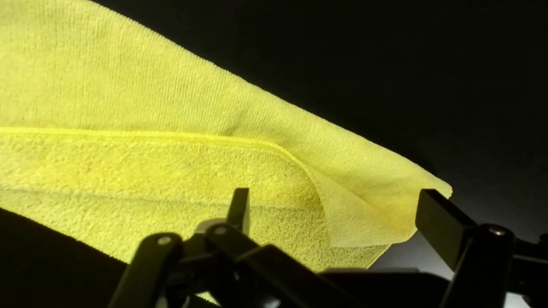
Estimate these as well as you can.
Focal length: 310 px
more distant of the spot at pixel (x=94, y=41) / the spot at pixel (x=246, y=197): spot at pixel (x=94, y=41)
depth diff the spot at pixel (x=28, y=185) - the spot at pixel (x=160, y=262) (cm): 10.4
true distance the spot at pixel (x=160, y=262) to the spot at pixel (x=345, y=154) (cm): 15.6
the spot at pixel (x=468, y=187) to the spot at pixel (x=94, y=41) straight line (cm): 28.8
